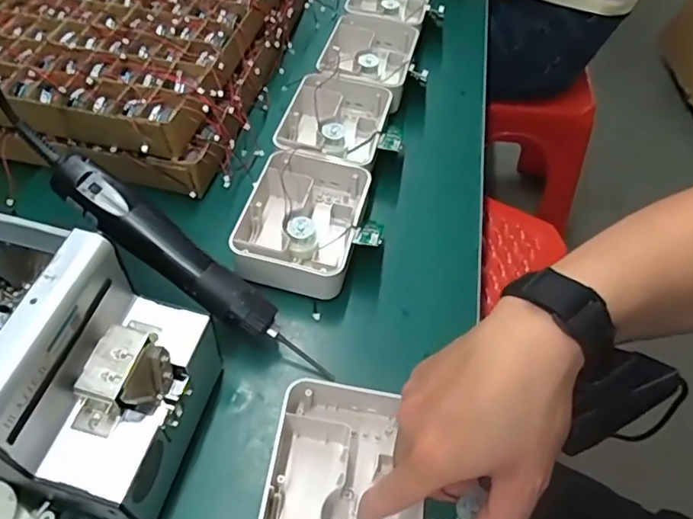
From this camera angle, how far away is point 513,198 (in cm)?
153.3

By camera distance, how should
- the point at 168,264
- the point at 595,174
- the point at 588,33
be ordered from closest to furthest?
the point at 168,264
the point at 588,33
the point at 595,174

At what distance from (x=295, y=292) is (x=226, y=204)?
120 mm

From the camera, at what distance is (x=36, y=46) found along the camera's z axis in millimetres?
527

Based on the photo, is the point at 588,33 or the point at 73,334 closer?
the point at 73,334

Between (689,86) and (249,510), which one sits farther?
(689,86)

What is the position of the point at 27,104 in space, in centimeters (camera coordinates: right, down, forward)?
(-28.0, -13.6, 47.8)

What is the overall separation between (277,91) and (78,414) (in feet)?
1.356

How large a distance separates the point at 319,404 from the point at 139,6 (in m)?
0.451

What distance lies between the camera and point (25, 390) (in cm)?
28.7

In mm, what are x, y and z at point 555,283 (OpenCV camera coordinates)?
(106, 12, 291)

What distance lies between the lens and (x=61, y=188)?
1.353 feet

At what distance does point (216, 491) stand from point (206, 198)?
0.261 m

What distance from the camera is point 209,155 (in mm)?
508

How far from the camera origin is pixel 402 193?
1.885 ft

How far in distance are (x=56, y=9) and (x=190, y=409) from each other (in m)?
0.445

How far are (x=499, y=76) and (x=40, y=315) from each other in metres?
0.931

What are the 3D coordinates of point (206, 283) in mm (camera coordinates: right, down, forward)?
(-106, 18, 421)

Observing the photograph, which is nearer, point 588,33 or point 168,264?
point 168,264

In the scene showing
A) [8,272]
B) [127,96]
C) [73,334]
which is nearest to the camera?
[73,334]

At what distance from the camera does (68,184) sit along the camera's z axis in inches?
16.12

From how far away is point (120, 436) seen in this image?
0.326 meters

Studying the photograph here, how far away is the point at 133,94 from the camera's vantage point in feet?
1.613
